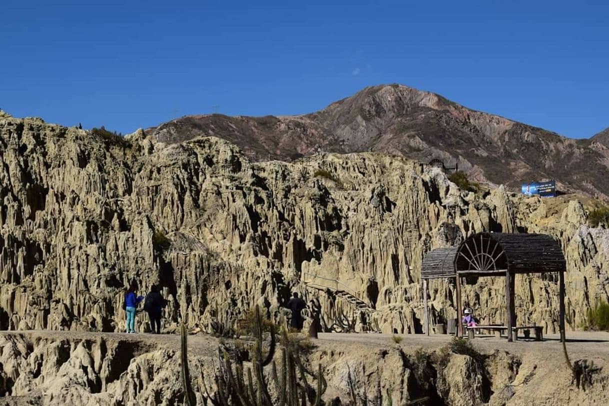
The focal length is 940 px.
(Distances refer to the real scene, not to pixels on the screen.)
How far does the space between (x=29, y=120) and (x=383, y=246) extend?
20.0 m

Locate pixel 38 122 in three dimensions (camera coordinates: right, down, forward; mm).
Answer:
(-14217, -4285, 50156)

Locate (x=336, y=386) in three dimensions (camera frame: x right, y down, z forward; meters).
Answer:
(0.77, 4.45, 22.83)

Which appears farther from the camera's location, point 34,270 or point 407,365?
point 34,270

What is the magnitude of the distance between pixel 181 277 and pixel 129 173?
9586 millimetres

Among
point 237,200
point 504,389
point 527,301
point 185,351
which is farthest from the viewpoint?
point 237,200

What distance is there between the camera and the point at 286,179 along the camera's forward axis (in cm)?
5594

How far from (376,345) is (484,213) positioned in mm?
32014

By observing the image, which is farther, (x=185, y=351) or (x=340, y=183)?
(x=340, y=183)

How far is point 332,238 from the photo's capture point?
165ft

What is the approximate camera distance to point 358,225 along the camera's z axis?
165ft

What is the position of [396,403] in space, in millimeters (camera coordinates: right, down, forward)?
(2222, 4823, 22625)

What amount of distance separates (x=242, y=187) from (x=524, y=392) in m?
30.8

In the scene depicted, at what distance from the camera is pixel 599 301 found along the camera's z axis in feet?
135

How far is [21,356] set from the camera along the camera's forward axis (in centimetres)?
2475

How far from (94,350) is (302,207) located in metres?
28.5

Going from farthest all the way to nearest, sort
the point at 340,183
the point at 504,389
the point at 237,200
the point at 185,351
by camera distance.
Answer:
the point at 340,183, the point at 237,200, the point at 504,389, the point at 185,351

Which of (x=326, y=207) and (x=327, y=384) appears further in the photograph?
(x=326, y=207)

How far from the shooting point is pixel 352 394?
22.6 m

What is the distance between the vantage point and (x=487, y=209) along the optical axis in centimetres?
5519

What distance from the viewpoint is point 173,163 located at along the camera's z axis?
166 feet

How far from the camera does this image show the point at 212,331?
27.9 m

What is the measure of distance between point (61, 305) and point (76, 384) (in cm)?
1539
